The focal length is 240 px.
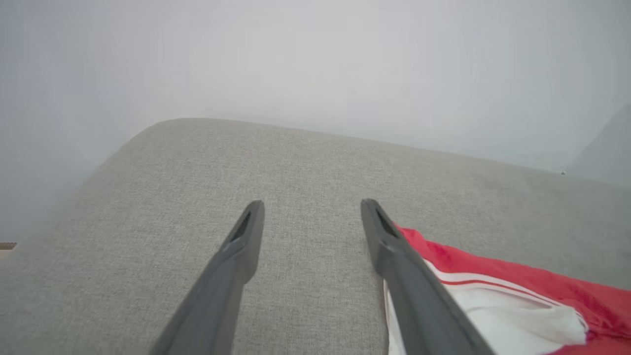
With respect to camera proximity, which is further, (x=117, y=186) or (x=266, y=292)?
(x=117, y=186)

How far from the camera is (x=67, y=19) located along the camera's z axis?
456 millimetres

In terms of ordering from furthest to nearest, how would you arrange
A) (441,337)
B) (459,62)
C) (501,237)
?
(459,62) → (501,237) → (441,337)

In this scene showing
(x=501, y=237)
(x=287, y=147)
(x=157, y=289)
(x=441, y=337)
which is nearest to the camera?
(x=441, y=337)

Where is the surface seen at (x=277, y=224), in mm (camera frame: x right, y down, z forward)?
(-40, 57, 257)

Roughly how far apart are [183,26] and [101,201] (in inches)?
14.89

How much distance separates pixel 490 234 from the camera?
280 mm

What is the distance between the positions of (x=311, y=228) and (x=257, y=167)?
0.412 feet

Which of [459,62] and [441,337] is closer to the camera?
[441,337]

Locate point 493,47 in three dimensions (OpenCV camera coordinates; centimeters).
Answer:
(37.1, -25.7, 49.0)

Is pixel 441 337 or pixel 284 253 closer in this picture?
pixel 441 337

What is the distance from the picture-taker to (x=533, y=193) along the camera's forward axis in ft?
1.21

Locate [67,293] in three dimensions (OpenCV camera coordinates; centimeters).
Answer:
(-20.2, 10.0, 18.5)

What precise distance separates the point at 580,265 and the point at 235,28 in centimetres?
64.0

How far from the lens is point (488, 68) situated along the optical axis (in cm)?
51.5

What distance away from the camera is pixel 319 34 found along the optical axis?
1.570 ft

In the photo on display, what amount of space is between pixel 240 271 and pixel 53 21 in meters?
0.72

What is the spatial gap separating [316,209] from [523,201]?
12.15 inches

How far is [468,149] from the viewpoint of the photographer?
63.8 centimetres

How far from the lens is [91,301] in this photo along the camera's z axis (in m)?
0.18

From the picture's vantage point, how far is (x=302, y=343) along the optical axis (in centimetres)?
17.9

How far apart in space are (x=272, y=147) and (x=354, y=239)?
200 millimetres

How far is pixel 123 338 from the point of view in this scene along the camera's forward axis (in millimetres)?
166
